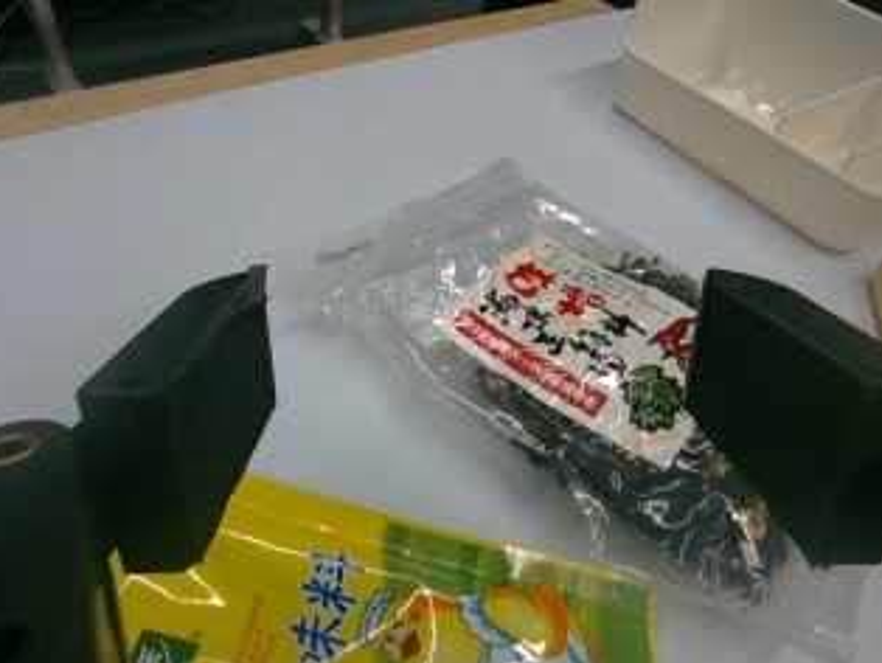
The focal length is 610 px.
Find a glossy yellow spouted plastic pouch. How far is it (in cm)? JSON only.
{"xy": [332, 588], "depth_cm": 20.6}
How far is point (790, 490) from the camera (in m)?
0.086
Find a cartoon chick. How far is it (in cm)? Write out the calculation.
Pixel: (507, 630)
Endpoints: (360, 629), (585, 629)
Span in the image = 585 - 360 = 225 px
Actual span ~ 7.5 cm
Distance = focal length * actual span / span in the image = 610 * 7.5 / 225 = 20.3 cm
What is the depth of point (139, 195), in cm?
34.3
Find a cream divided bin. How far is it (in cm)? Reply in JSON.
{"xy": [827, 105], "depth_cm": 40.9}
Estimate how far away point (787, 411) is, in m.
0.085
